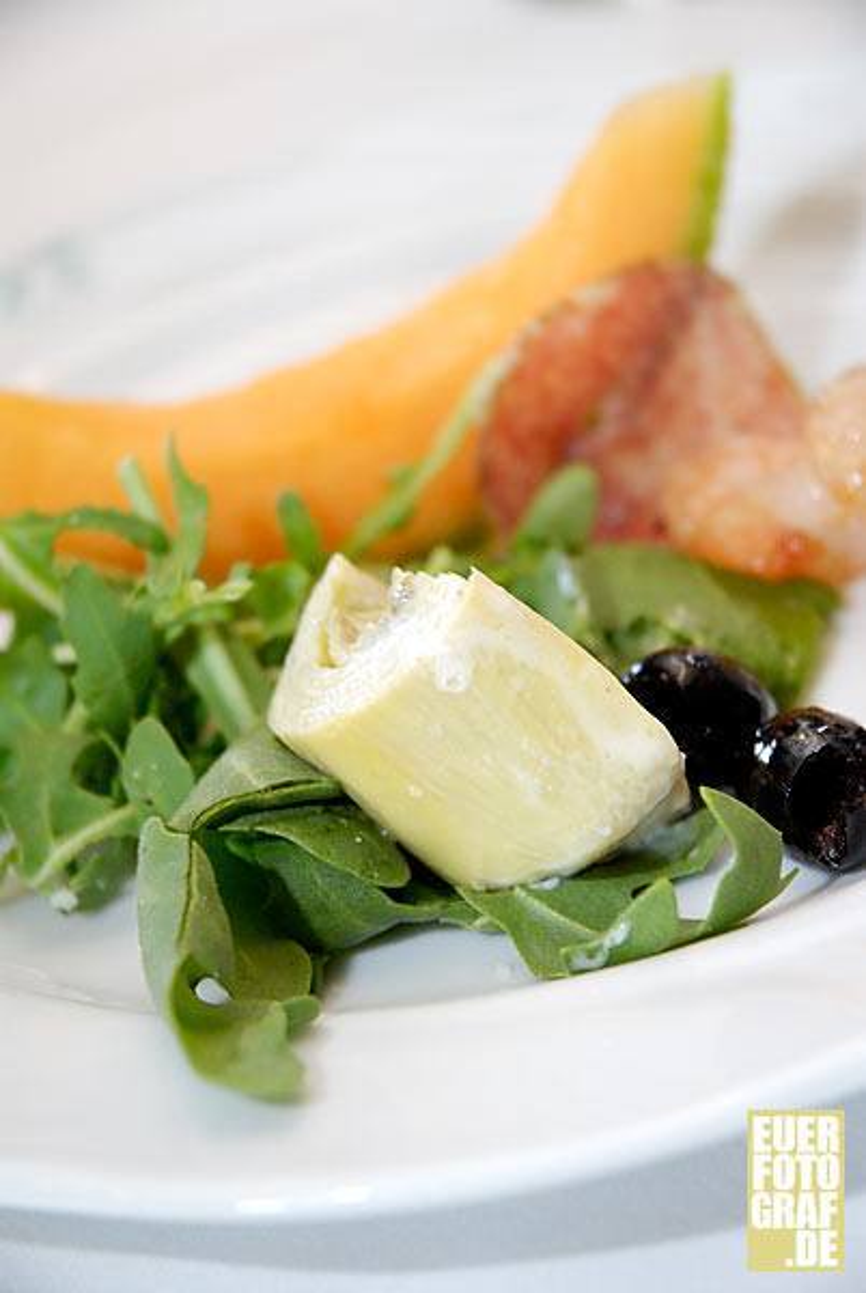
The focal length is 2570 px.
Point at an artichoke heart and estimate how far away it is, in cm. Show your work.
Pixel: (472, 725)
Edges: (300, 634), (645, 819)
Size in pixels = √((645 − 300)² + (819 − 634)²) = 391 px
True size ≈ 4.1 cm
Depth = focal length × true size ÷ size in pixels = 2570 × 4.1 ÷ 391 = 26.9 cm
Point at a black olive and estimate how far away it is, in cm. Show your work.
Pixel: (705, 712)
Edges: (655, 651), (750, 774)
Size in pixels = √((750 − 655)² + (774 − 651)²) = 155 px
True size ≈ 1.8 cm
Depth = focal length × true size ÷ size in pixels = 2570 × 1.8 ÷ 155 = 29.8 cm
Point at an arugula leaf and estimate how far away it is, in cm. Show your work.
Pixel: (640, 895)
Edges: (511, 938), (778, 847)
Size in pixels = √((778 − 511)² + (938 − 847)²) = 282 px
True size ≈ 2.9 cm
Depth = focal length × true size ÷ size in pixels = 2570 × 2.9 ÷ 282 = 26.4 cm
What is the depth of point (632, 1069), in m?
0.24
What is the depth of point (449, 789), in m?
0.27
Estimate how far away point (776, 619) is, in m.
0.32
